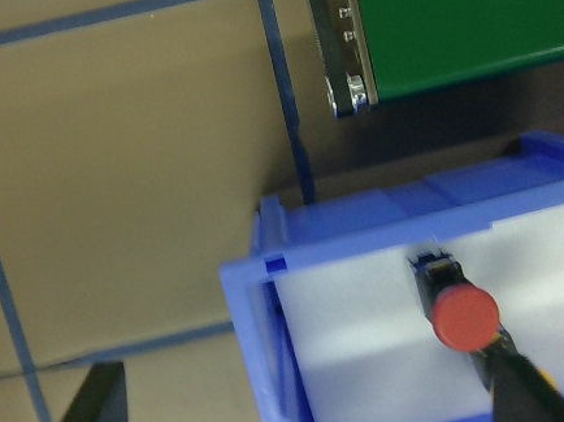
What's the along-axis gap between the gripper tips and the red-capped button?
Something like 0.177 meters.
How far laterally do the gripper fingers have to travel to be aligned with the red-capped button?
Maybe 0.103 meters to the right.
